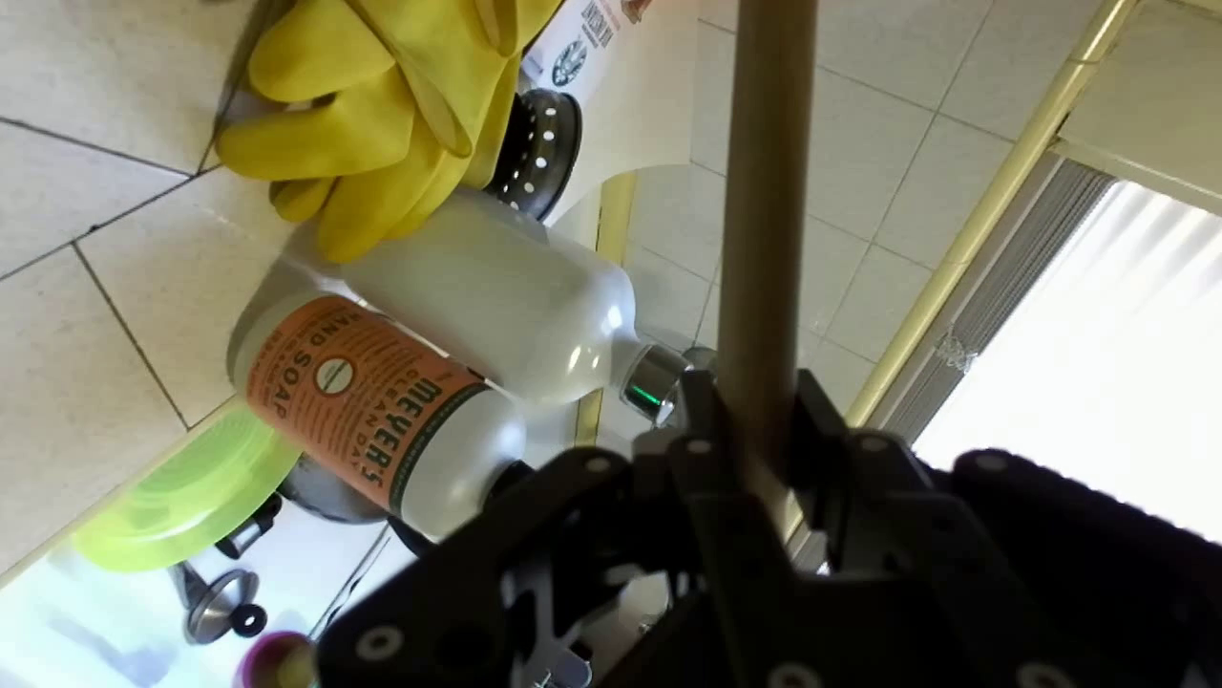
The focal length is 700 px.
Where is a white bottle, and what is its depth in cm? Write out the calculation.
Pixel: (502, 290)
Opposite edges: (485, 375), (563, 238)
Size in the image = √((563 - 485)² + (375 - 238)²) = 158 px
Physical size ≈ 7.1 cm
Depth = focal length · physical size / size in the image = 700 · 7.1 / 158 = 31.5 cm
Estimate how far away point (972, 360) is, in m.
0.59
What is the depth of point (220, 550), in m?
0.64
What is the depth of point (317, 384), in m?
0.29
